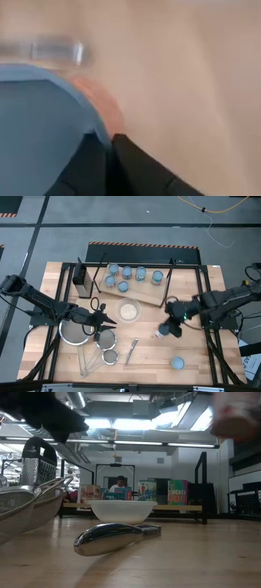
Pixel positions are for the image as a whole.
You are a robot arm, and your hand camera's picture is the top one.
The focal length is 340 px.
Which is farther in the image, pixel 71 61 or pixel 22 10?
pixel 22 10

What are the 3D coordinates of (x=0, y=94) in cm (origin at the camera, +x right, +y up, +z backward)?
(-4.5, 0.1, -11.2)

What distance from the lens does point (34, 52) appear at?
339 mm

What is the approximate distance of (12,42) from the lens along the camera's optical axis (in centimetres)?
34.7

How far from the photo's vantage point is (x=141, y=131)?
0.31 m

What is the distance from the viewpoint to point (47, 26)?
34.7 cm

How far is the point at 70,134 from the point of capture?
0.11 metres

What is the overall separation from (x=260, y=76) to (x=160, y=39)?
0.09 metres

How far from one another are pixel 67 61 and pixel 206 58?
0.434 feet

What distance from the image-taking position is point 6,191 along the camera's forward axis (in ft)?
0.37

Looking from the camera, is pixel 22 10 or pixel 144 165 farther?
pixel 22 10

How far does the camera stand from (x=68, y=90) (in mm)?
103

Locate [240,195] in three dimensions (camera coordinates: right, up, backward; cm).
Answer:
(8.7, -7.8, -28.5)

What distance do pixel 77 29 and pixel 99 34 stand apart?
0.02 metres

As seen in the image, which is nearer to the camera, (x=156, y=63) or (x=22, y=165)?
(x=22, y=165)

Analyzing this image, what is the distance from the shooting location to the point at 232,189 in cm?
28.7

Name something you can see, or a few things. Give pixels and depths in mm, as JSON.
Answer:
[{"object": "can", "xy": [8, 157], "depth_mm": 112}]

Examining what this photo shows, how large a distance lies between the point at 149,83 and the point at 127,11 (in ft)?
0.25
